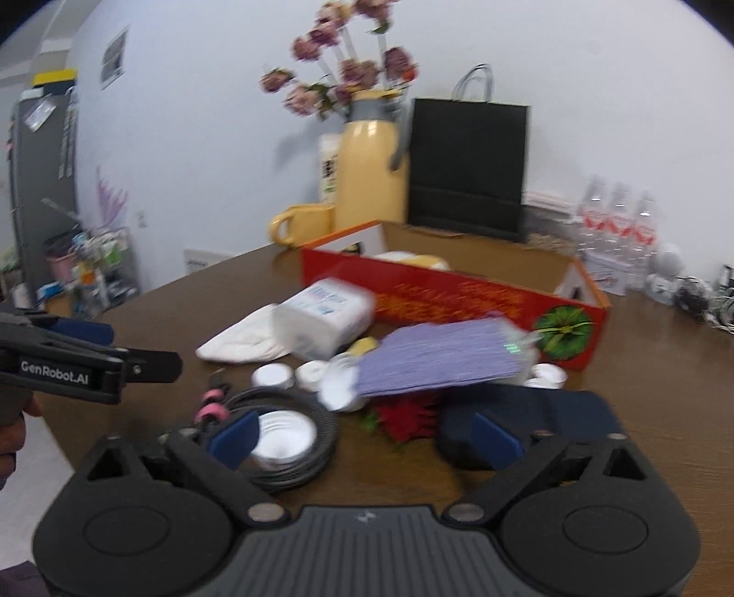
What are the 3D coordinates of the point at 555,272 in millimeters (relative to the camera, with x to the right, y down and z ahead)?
(287, -90, 460)

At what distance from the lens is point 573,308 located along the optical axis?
27.0 cm

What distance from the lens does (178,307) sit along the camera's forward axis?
390 millimetres

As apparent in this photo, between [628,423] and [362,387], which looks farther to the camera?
[628,423]

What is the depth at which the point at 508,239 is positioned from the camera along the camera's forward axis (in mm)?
620

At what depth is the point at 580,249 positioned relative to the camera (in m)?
0.582

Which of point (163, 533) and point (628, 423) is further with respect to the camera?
point (628, 423)

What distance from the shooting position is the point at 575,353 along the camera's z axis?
28.5 centimetres

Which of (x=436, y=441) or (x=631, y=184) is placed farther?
(x=631, y=184)

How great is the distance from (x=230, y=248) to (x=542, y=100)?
1077 millimetres

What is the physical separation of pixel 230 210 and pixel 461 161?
0.813 metres

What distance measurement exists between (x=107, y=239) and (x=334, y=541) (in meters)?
1.854

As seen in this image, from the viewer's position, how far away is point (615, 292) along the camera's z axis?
0.534 meters

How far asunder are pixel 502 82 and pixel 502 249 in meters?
0.451

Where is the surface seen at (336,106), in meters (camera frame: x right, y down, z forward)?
(-0.068, -0.499, 0.637)

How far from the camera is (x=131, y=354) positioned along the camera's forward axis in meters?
0.148

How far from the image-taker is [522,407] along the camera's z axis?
200mm
